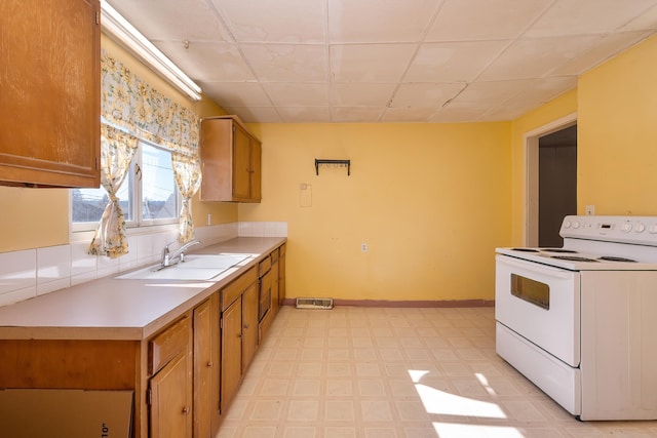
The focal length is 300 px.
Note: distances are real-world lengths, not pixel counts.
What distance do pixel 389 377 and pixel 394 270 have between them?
1780 mm

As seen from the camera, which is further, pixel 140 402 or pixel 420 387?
pixel 420 387

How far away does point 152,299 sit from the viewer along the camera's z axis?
128 cm

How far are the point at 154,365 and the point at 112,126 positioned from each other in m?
1.28

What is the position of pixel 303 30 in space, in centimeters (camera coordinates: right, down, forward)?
(-16, -121, 194)

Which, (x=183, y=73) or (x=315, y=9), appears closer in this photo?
(x=315, y=9)

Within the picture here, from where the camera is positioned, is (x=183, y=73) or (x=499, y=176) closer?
(x=183, y=73)

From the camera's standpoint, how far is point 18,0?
2.98 feet

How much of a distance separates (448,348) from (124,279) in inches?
104

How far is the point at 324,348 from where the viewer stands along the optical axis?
2.79 metres

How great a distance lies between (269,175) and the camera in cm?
401

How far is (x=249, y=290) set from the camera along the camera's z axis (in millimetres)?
2342

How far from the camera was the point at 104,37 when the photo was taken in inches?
68.3

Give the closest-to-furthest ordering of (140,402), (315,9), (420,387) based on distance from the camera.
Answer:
(140,402), (315,9), (420,387)

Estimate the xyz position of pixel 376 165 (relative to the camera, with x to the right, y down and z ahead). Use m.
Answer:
(0.62, -0.70, 3.96)

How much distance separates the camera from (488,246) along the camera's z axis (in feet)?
13.0

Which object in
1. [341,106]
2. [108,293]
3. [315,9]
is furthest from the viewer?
[341,106]

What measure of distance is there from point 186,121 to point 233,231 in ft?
5.35

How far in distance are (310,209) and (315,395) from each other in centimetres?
234

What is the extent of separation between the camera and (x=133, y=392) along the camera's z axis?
3.31ft

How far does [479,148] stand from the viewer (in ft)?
12.9

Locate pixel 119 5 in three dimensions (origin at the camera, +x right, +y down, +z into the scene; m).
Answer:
(-1.16, -1.19, 1.69)

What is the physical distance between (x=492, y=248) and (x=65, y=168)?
425 centimetres
